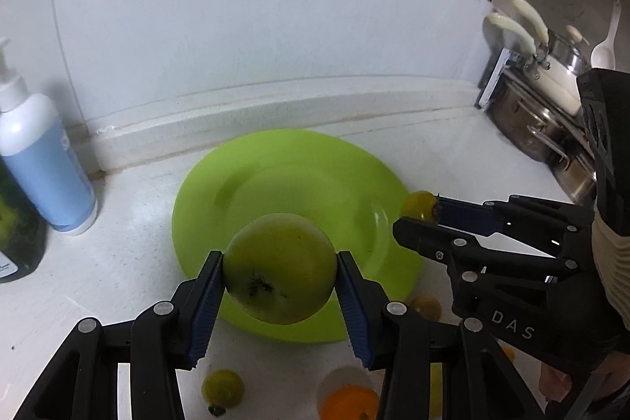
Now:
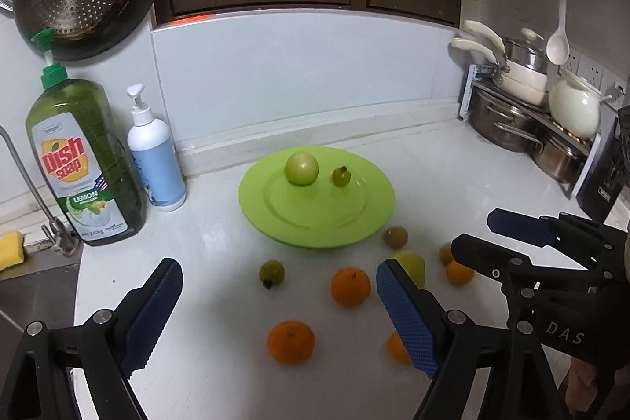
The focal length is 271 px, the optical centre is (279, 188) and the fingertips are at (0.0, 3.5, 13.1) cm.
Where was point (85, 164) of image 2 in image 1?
out of view
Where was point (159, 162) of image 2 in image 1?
[44, 167]
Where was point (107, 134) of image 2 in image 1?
out of view
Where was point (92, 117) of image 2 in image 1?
out of view
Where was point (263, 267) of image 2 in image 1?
[209, 379]
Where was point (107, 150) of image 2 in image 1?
out of view
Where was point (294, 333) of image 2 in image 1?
out of view
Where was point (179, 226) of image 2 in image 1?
[89, 260]
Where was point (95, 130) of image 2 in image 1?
out of view
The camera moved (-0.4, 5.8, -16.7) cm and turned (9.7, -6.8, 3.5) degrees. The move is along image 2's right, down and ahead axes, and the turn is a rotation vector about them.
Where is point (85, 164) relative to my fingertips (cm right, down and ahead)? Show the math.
Same point in image 1: out of view, so can't triangulate
Estimated depth: about 25.4 cm
Right of the camera: about -22.4 cm
Down from the camera: about -2.8 cm
From the fingertips = (right, down, depth) - fingertips = (-22.4, -2.8, 25.4) - (0.0, 3.5, 13.1) = (-22.4, -6.3, 12.3) cm
Between the fingers? no
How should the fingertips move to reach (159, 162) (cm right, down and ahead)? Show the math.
Same point in image 1: (44, 167)
Lens distortion: too large to triangulate
Estimated depth: about 33.0 cm
Right of the camera: about -15.6 cm
Down from the camera: about -3.4 cm
From the fingertips = (right, down, depth) - fingertips = (-15.6, -3.4, 33.0) - (0.0, 3.5, 13.1) = (-15.6, -6.9, 19.9) cm
Between the fingers? no
